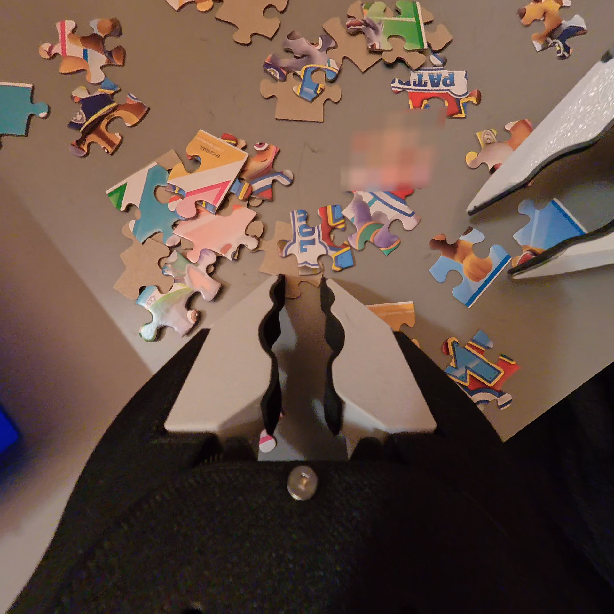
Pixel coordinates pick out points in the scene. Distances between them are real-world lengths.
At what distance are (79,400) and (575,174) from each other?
330 millimetres

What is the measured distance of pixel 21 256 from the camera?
15.0cm

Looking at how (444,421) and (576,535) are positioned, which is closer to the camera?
(444,421)

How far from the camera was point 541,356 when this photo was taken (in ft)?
0.509

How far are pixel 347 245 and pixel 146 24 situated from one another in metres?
0.191

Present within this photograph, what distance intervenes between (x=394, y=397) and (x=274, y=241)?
0.115 metres

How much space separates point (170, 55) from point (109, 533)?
23.7 centimetres

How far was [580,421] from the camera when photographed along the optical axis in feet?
0.555

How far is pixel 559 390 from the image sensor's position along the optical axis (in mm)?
154

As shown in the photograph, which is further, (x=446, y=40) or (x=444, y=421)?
(x=446, y=40)

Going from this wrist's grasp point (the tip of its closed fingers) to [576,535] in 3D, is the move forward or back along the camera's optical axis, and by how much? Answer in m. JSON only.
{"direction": "forward", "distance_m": 0.023}

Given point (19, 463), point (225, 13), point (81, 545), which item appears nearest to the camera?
point (81, 545)

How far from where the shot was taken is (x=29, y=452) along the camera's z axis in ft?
0.463

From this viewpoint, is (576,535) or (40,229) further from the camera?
(576,535)

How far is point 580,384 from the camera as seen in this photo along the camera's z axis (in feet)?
0.507

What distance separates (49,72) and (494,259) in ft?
0.979

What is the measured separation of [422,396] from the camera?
7.2 cm

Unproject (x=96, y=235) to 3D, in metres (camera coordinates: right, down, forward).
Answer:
(-0.125, -0.042, 0.153)

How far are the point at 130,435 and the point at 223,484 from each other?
29mm

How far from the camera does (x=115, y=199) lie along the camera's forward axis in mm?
153

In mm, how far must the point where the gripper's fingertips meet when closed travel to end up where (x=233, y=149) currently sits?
91

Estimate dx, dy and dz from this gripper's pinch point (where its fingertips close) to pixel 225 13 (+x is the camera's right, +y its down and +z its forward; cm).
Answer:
(-5.2, -17.3, 1.2)

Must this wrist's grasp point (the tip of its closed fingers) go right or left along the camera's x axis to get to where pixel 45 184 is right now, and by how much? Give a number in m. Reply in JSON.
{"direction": "left", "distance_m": 0.156}

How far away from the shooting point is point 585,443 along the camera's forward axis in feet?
0.550

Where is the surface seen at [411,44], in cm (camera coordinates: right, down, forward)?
(6.7, -16.8, 16.5)

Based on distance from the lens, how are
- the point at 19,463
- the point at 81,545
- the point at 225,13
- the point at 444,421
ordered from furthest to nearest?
the point at 225,13 > the point at 19,463 > the point at 444,421 > the point at 81,545

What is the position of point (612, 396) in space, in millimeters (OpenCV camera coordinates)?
(191, 56, 161)
